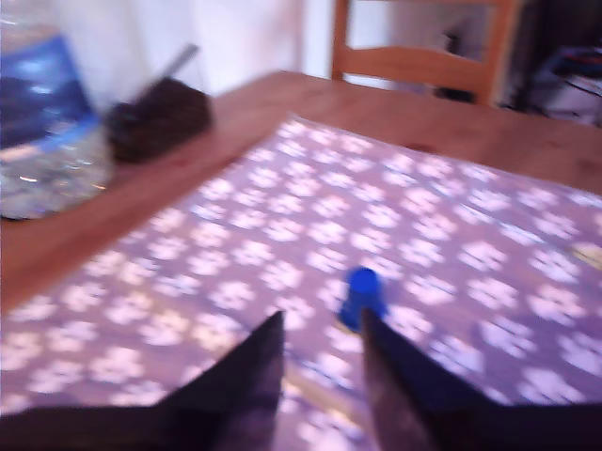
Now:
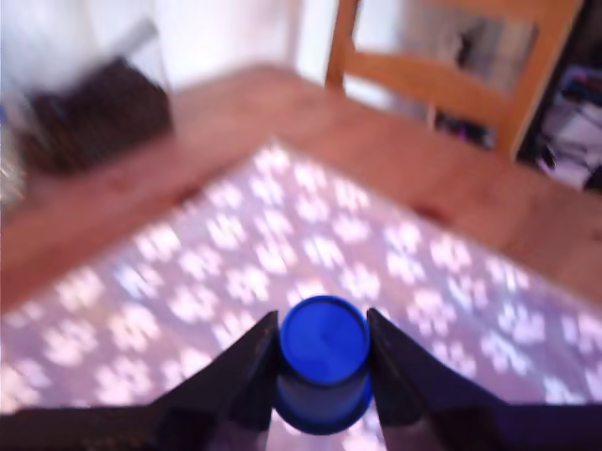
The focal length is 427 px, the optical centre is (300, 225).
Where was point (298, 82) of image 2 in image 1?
[307, 78]
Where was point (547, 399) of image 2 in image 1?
[508, 237]
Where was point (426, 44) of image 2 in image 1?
[418, 44]
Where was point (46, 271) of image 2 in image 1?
[141, 214]
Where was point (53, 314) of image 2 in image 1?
[151, 235]
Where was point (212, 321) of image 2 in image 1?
[262, 226]
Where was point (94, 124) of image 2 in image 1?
[157, 121]
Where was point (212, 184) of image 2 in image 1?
[248, 151]
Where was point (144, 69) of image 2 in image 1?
[187, 81]
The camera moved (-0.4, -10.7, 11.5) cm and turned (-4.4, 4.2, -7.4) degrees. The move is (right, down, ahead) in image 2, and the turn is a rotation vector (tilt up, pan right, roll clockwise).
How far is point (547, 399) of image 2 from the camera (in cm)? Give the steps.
In image 1: (508, 237)
Lens distortion: small
Without the rotation = (508, 237) rotated by (4.4, -4.2, 7.4) degrees = (469, 228)
Disparity in y = 228 - 399 = -171 px
Pixels from centre = 228 - 225 = 3 px
Depth = (focal length * move down - pixels from centre * move ahead) / disparity = (427 * (-10.7) - 3 * 11.5) / (-171) = (-4568.9 - 34.5) / (-171) = -4603.4 / (-171) = 26.9 cm
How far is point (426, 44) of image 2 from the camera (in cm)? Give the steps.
In image 1: (418, 44)
Lens distortion: small
Without the rotation = (418, 44) rotated by (4.4, -4.2, 7.4) degrees = (413, 23)
Disparity in y = 23 - 44 = -21 px
Pixels from centre = 23 - 225 = -202 px
Depth = (focal length * move down - pixels from centre * move ahead) / disparity = (427 * (-10.7) - (-202) * 11.5) / (-21) = (-4568.9 - (-2323)) / (-21) = -2245.9 / (-21) = 106.9 cm
